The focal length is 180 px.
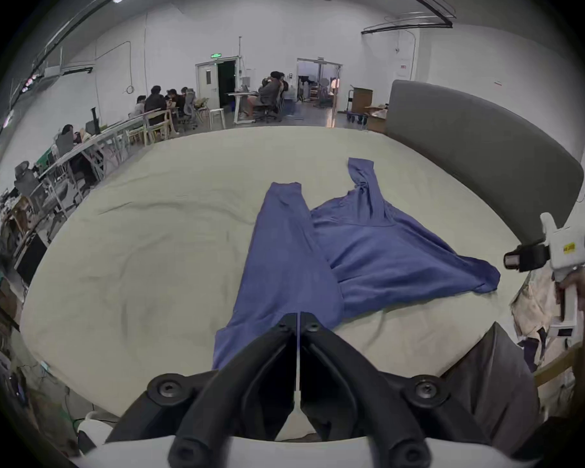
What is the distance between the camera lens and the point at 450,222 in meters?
0.43

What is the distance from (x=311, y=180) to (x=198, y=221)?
1.128 feet

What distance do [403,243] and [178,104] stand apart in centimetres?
495.0

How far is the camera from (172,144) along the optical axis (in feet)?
3.05

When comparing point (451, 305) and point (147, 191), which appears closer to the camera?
point (451, 305)

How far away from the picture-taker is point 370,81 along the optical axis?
5295 millimetres

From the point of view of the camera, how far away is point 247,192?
18.83 inches

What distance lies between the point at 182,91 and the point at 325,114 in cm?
474.1

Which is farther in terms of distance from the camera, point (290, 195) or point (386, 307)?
point (290, 195)

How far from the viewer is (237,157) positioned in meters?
0.68

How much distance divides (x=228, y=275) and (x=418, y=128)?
4.549 ft

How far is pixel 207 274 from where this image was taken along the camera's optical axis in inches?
11.40

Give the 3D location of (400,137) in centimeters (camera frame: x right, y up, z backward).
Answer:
(81.5, 73.6, -111.2)

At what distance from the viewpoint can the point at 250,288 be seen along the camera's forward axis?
272 mm

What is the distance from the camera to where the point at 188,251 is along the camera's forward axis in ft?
1.06

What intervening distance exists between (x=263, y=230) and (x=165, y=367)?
29.7 cm

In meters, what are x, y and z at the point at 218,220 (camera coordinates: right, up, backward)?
(-0.167, 0.030, -0.391)

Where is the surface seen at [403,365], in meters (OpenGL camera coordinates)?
(0.152, -0.183, -0.180)

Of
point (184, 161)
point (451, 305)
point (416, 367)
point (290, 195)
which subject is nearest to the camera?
point (416, 367)

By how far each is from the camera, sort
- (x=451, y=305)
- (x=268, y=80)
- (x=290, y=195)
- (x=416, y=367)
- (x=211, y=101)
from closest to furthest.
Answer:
1. (x=416, y=367)
2. (x=451, y=305)
3. (x=290, y=195)
4. (x=268, y=80)
5. (x=211, y=101)

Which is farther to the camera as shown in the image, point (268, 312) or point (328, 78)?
point (328, 78)

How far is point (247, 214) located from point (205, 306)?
22.6cm

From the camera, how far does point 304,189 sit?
496 millimetres
